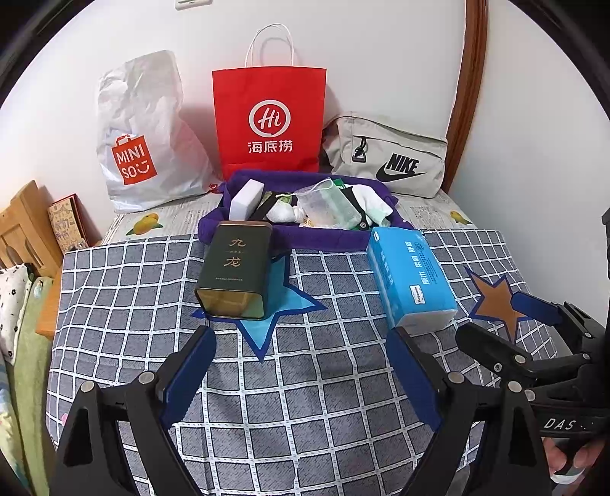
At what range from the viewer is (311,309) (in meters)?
0.302

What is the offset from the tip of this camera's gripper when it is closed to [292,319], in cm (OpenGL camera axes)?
(-1.0, -3.4, -15.9)

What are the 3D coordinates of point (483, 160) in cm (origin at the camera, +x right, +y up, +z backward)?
(58.4, 33.5, -52.0)

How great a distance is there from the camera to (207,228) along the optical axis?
323 millimetres

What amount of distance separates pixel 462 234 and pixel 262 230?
42.6cm

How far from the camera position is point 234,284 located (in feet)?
0.806

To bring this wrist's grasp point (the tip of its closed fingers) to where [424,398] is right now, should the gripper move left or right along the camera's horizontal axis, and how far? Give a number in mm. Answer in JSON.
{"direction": "right", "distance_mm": 46}

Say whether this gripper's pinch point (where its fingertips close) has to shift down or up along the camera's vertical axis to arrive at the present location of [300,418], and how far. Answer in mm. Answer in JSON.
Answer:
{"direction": "down", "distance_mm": 125}

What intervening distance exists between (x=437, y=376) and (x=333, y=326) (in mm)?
221

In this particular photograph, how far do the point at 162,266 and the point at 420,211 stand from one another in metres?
0.549

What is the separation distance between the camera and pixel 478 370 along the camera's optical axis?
8.86 inches

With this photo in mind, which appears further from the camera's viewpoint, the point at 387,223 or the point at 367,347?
the point at 387,223

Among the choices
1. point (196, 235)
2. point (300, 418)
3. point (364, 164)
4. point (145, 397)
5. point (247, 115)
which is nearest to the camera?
point (145, 397)

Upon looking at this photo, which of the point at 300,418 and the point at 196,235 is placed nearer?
the point at 300,418

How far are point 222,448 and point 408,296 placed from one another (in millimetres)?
266

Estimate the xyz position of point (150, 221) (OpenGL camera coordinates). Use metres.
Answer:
(-0.312, 0.091, -0.407)

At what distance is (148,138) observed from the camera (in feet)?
0.999

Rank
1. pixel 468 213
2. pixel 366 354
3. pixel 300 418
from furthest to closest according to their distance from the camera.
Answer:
pixel 468 213, pixel 366 354, pixel 300 418

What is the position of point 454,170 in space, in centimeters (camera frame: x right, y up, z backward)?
(54.8, 33.7, -65.5)

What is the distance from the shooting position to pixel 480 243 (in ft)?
1.375

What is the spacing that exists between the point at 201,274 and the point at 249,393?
5.66 inches

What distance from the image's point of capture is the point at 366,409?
0.704 ft

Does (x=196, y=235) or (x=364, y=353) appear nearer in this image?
(x=364, y=353)

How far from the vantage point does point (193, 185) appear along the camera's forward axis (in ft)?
1.437

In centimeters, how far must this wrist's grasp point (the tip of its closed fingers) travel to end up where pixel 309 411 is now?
14.4

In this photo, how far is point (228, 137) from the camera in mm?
430

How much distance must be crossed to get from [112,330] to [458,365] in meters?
0.478
